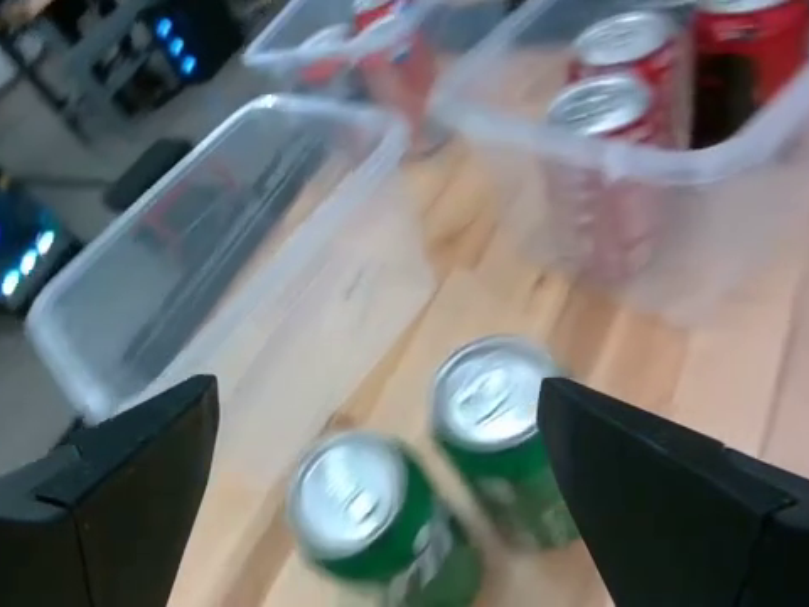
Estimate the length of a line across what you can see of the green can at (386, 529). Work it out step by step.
Physical span ≈ 5.5 cm
Edge pixels: (328, 571), (435, 496)
Apparent span = √((435 - 328)² + (571 - 496)²) = 131 px
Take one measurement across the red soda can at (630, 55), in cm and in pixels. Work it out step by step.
Physical span ≈ 8.1 cm
Edge pixels: (590, 27), (690, 99)
Apparent span = √((690 - 590)² + (99 - 27)²) = 123 px
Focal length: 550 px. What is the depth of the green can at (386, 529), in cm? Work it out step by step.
Distance from the camera = focal length · physical span / apparent span = 550 · 5.5 / 131 = 23.1 cm
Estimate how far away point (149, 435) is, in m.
0.076
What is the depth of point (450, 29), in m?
0.501
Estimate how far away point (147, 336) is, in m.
0.488
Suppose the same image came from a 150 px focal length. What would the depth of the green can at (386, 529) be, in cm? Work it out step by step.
Distance from the camera = focal length · physical span / apparent span = 150 · 5.5 / 131 = 6.3 cm
